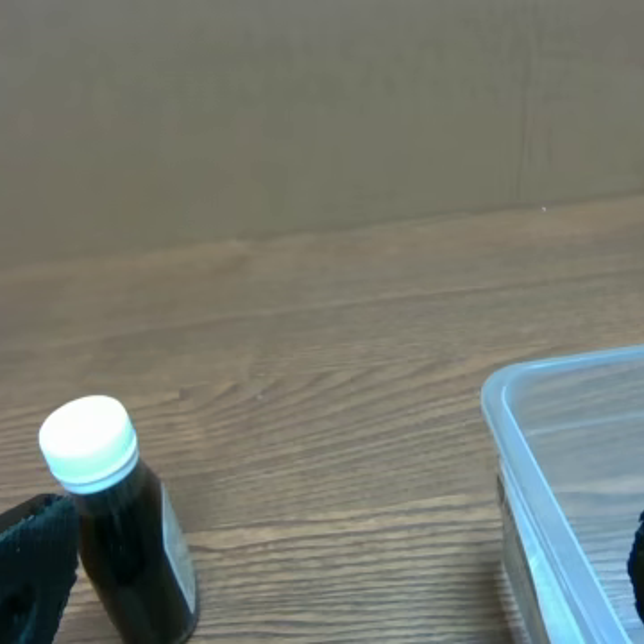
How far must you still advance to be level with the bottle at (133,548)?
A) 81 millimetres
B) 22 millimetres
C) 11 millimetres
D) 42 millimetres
A) 81 millimetres

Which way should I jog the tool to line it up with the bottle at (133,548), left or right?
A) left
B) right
A) left

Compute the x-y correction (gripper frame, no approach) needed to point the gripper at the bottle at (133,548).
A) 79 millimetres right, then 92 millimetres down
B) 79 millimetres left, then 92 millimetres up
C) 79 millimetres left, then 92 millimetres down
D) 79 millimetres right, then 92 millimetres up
C) 79 millimetres left, then 92 millimetres down

